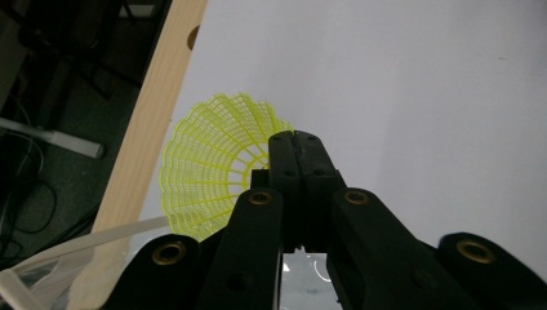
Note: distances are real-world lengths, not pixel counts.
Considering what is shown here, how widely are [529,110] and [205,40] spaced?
392mm

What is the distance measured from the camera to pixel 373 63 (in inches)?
12.64

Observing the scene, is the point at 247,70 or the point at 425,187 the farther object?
the point at 247,70

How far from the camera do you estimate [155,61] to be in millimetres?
466

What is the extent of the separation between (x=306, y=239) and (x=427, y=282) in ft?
0.133

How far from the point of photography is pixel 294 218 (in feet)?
0.282

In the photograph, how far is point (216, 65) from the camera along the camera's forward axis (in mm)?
393

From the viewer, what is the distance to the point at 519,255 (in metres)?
0.240

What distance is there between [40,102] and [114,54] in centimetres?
53.2

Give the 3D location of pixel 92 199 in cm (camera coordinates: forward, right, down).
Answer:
(126.9, -82.8, 20.2)

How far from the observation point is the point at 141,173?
41.6 cm

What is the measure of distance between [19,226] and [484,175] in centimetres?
185.4

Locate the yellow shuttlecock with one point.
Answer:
[210,168]

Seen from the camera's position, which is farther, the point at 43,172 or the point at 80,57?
the point at 43,172

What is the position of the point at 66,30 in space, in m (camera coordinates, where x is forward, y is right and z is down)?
(0.904, -0.675, -0.406)

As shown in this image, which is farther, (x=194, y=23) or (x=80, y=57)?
(x=80, y=57)

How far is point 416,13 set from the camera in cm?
31.9

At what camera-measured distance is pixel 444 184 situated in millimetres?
270
